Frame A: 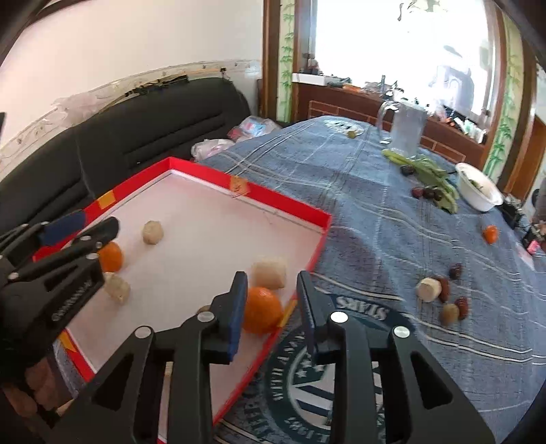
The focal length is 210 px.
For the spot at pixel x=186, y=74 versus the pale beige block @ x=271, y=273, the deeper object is the spot at pixel x=186, y=74.
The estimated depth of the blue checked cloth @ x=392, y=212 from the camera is 0.26 m.
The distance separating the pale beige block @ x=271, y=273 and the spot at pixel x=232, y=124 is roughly 1.09 m.
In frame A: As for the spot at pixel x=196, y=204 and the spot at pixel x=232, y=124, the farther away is the spot at pixel x=232, y=124.
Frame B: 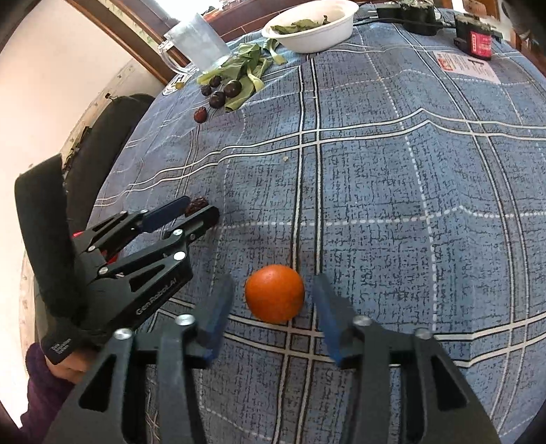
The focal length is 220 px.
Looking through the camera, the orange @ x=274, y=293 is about 0.10 m away.
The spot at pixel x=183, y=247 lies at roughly 0.13 m from the camera.
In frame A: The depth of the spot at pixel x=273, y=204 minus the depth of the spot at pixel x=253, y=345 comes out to 0.11 m.
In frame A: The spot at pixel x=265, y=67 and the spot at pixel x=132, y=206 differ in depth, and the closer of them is the spot at pixel x=132, y=206.
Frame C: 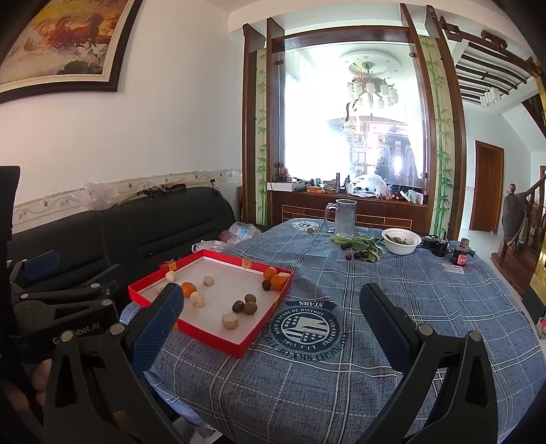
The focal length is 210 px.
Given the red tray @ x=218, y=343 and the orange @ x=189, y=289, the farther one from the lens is the orange.
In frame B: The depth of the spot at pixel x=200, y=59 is 0.30 m.
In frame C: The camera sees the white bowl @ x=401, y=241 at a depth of 0.59 m.
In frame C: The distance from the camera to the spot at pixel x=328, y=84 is 1.33 m.
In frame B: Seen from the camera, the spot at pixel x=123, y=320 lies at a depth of 0.08 m.
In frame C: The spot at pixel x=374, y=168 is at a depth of 1.34 m.
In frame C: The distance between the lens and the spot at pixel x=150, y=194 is 1.14 m.
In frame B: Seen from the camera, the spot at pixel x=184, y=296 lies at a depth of 0.16 m.
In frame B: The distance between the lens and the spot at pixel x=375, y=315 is 0.10 m.
